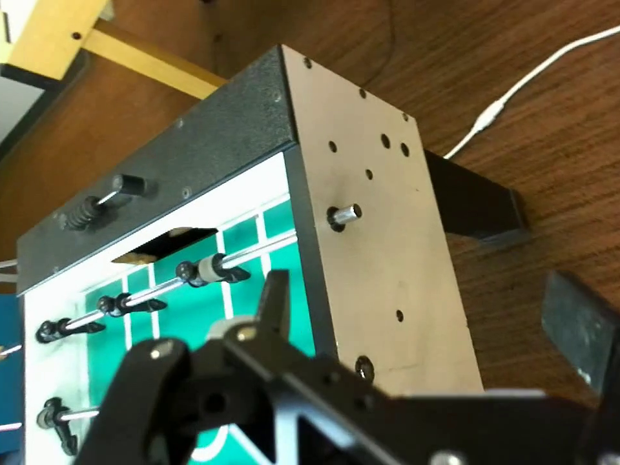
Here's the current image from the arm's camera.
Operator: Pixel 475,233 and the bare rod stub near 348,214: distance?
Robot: approximately 0.648 m
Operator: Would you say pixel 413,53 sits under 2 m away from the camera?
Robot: yes
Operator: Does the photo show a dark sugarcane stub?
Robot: no
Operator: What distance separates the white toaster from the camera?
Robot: not in this picture
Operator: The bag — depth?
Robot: not in the image
